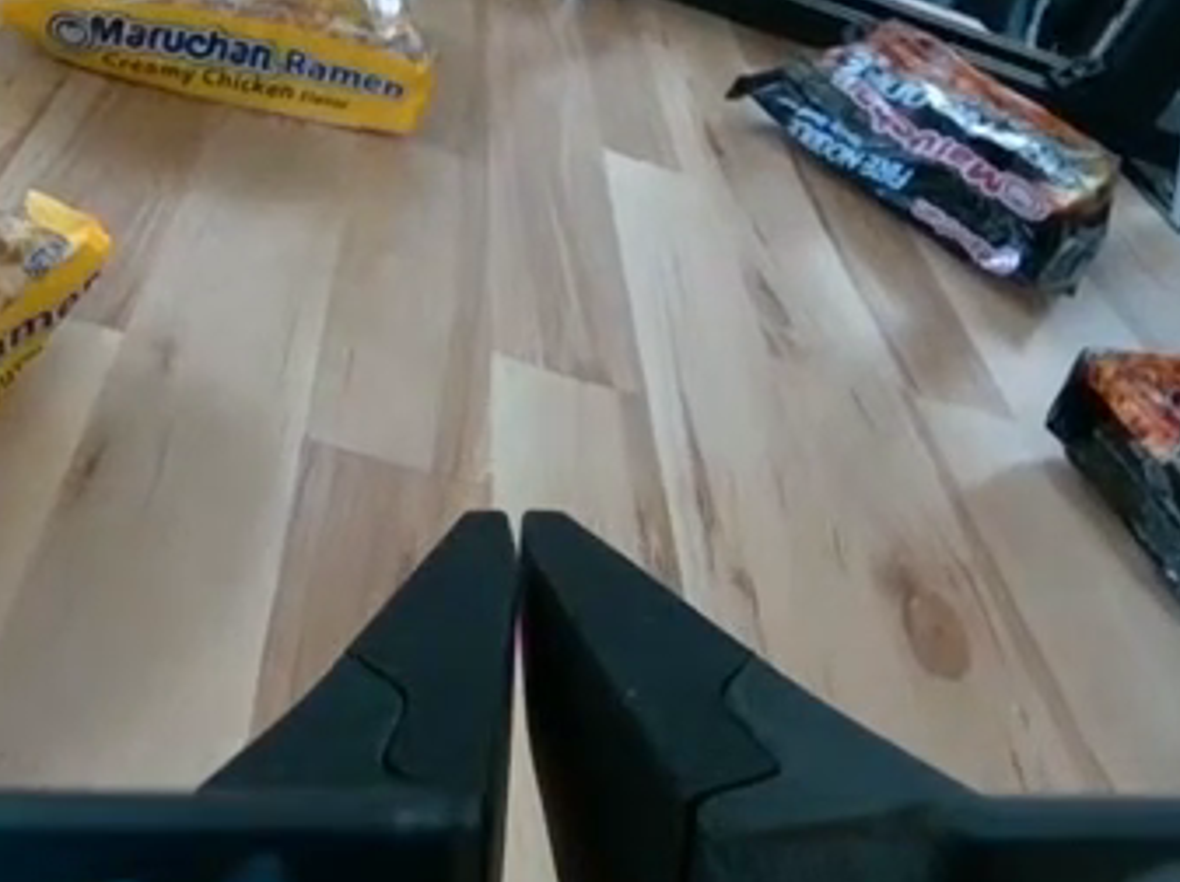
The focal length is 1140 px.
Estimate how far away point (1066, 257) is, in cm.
43.7
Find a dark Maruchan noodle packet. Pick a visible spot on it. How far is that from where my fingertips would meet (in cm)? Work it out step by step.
Where the fingertips would meet: at (529, 568), depth ≈ 11.0 cm
Dark Maruchan noodle packet: at (894, 113), depth ≈ 45.7 cm
Ahead = object depth - fingertip depth = 45.7 - 11.0 = 34.7 cm
Right of the fingertips ≈ 18.0 cm
Down from the fingertips ≈ -12.3 cm
Distance = √(ahead² + right² + down²) = √(34.7² + 18.0² + (-12.3)²) = 41.0 cm
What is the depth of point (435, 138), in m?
0.38
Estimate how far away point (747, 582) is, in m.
0.26
